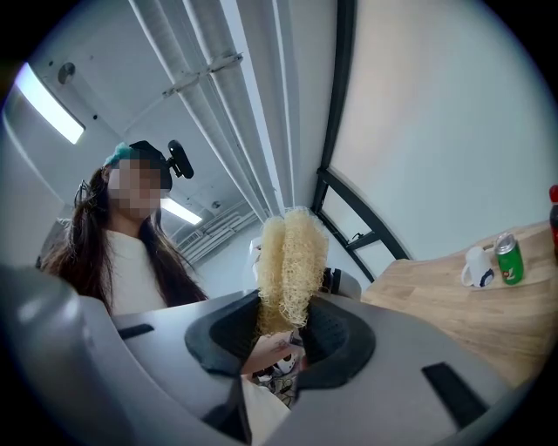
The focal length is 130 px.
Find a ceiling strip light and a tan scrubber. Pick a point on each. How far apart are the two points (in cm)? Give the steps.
Ceiling strip light: at (180, 211), depth ~ 184.0 cm
Tan scrubber: at (293, 254), depth ~ 9.6 cm
Offset across the image ~ 163.8 cm
Depth offset = 184.0 - 9.6 = 174.4 cm
Distance = sqrt(offset across the image**2 + depth offset**2) = sqrt(163.8**2 + 174.4**2) = 239.3 cm
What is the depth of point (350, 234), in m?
1.657
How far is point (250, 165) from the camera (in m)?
1.078
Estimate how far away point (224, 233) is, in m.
2.829
